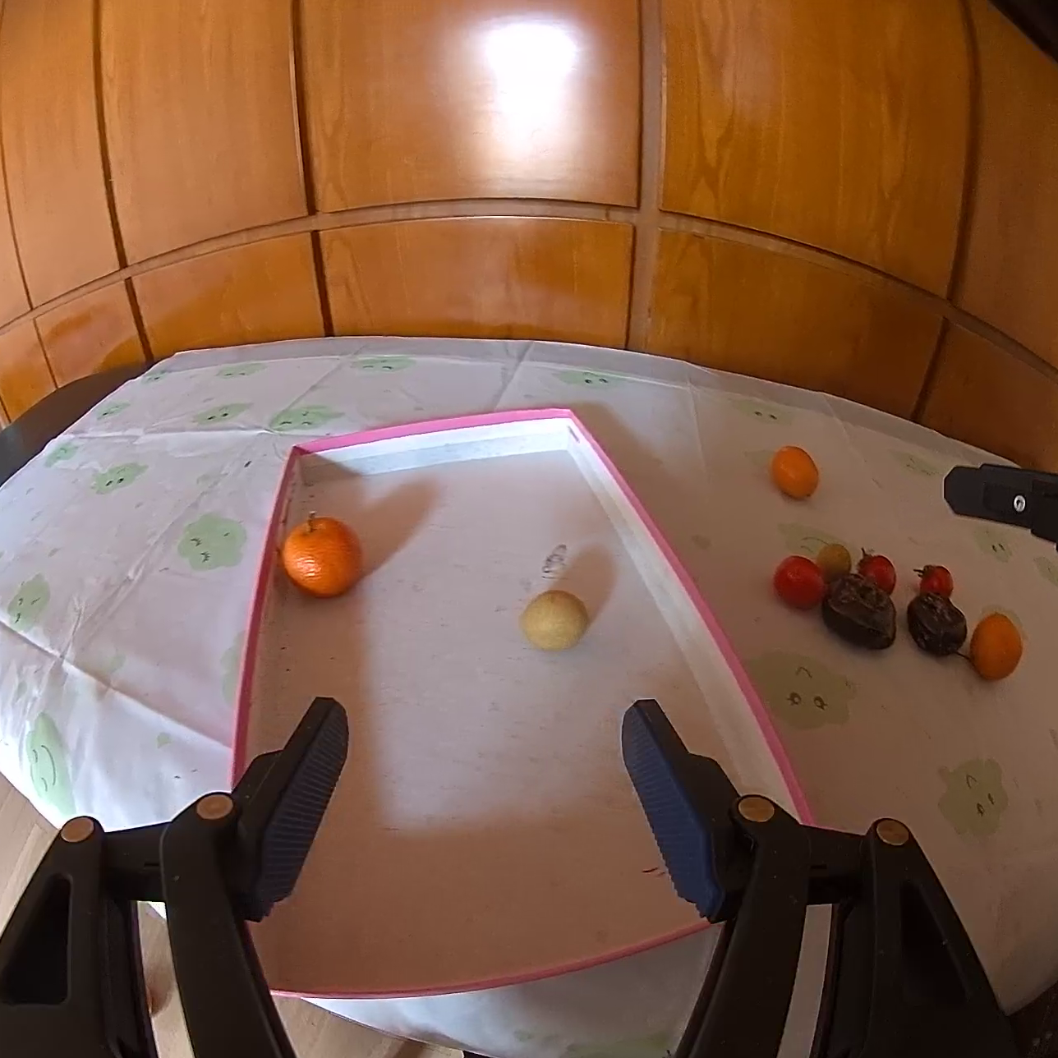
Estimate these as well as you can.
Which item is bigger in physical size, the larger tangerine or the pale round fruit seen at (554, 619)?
the larger tangerine
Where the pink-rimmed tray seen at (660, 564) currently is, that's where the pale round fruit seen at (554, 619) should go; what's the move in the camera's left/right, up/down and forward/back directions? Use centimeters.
right 5.5 centimeters, up 2.3 centimeters, forward 2.2 centimeters
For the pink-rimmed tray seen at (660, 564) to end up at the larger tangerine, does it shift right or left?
left
